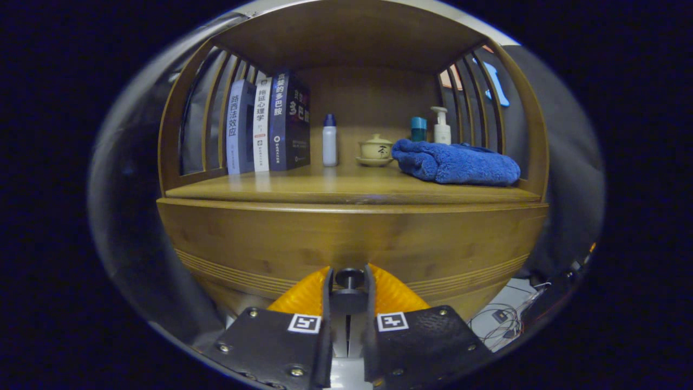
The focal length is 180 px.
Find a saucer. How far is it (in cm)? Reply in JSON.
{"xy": [369, 161], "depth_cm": 36.8}
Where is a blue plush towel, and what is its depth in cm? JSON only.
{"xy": [463, 164], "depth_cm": 16.7}
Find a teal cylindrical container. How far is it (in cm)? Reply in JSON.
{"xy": [417, 121], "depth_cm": 35.6}
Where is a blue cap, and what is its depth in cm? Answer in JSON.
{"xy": [331, 122], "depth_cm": 35.9}
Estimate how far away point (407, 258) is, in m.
0.150
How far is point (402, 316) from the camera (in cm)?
6.6
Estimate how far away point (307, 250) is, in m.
0.147
